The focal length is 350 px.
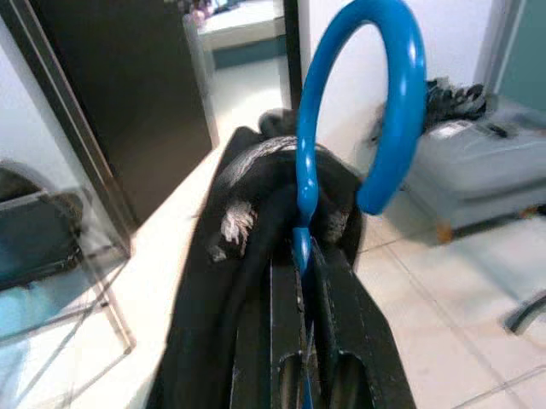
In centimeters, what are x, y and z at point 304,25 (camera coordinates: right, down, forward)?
(9.2, -51.6, 102.6)

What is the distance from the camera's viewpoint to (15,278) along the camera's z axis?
0.808 m

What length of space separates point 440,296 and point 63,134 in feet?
3.874

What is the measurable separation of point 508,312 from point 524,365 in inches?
5.42

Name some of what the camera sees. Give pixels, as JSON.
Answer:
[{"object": "blue hook", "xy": [404, 85]}]

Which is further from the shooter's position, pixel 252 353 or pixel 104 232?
pixel 104 232

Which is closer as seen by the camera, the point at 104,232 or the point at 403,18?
the point at 403,18

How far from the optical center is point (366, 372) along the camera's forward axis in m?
0.060

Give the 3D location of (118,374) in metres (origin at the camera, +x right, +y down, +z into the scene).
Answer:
(-0.414, 0.471, 0.916)

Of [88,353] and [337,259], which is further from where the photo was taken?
[88,353]

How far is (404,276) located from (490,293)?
0.736 ft

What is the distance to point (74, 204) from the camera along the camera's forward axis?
0.944m

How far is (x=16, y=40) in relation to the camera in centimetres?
84.0

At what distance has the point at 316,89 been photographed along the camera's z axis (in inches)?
3.52

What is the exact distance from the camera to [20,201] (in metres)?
0.846

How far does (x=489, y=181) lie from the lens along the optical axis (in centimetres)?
87.4

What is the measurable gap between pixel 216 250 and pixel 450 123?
1.150 metres

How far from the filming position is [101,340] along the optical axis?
1.002 metres
